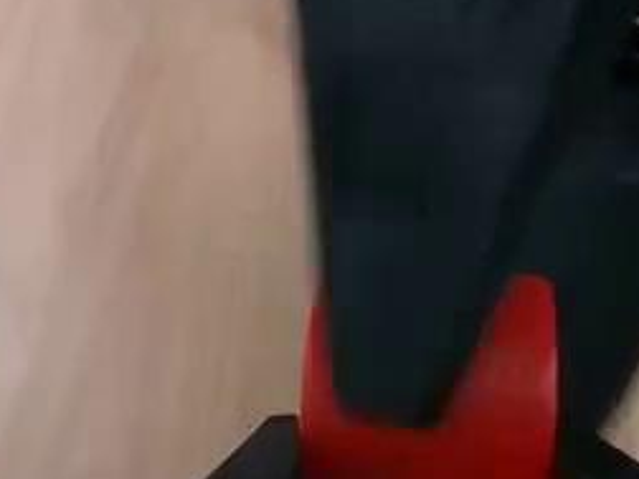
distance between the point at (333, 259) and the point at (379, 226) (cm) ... 0.6
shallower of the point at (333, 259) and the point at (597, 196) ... point at (333, 259)
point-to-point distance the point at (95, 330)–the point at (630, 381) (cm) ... 11.5
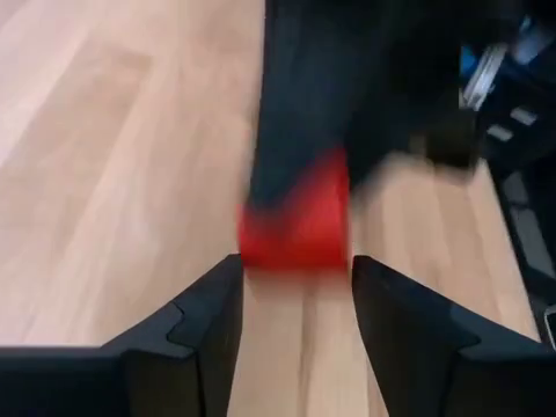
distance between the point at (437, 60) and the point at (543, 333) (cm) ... 29.1
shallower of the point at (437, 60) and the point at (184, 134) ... point at (437, 60)
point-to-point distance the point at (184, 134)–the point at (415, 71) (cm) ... 16.6
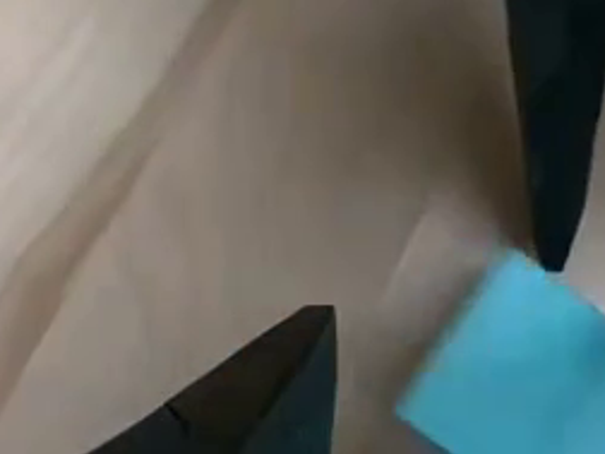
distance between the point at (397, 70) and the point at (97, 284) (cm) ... 6.3
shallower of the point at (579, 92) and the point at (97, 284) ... point at (579, 92)
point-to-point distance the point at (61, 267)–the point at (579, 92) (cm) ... 8.8
